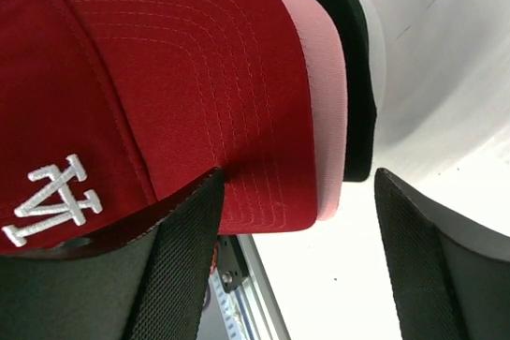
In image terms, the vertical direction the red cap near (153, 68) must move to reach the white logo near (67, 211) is down.
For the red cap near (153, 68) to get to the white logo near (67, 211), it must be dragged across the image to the left.
